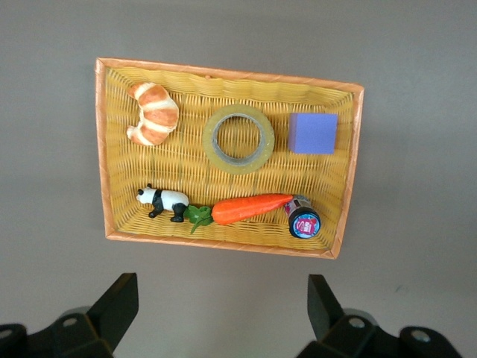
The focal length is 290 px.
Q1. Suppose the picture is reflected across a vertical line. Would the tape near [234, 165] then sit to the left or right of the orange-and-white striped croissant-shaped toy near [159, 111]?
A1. left

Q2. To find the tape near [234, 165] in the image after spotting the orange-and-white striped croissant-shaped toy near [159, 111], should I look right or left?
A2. right

